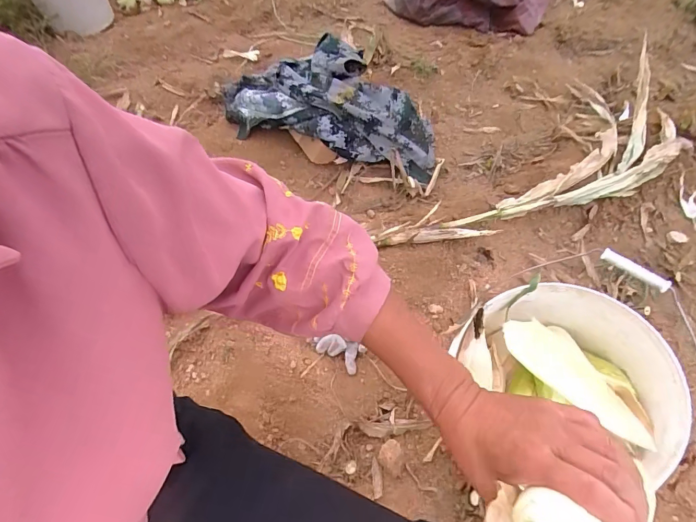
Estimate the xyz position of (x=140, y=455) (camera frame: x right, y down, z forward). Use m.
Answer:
(-0.136, 0.128, 0.271)

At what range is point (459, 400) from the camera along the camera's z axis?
32.0 cm

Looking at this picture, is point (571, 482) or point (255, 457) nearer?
point (571, 482)

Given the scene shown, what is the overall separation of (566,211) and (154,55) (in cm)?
171.6

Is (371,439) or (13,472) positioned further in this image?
(371,439)

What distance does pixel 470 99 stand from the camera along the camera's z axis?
1553mm

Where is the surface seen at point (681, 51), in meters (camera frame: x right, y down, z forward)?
(1.556, -0.979, 1.930)

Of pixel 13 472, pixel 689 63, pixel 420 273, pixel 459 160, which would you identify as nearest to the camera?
pixel 13 472

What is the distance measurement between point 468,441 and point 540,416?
5.5 centimetres

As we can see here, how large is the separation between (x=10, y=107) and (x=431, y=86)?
1.63 m

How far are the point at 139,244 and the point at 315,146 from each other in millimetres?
1125

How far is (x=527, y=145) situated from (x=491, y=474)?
1.43 m

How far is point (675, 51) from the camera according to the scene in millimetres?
1917

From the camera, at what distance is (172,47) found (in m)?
1.83

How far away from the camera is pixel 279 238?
0.32 metres

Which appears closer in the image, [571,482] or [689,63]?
[571,482]

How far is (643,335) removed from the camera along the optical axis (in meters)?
0.60

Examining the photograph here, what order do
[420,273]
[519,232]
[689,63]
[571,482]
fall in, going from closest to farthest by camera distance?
1. [571,482]
2. [420,273]
3. [519,232]
4. [689,63]

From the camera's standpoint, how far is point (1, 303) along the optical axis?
17.7 centimetres

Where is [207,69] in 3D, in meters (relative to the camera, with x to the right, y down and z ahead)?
(-0.567, -0.771, 1.662)

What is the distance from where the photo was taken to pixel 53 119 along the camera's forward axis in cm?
17.9

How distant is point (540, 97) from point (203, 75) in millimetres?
1339

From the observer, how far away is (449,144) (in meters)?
1.47
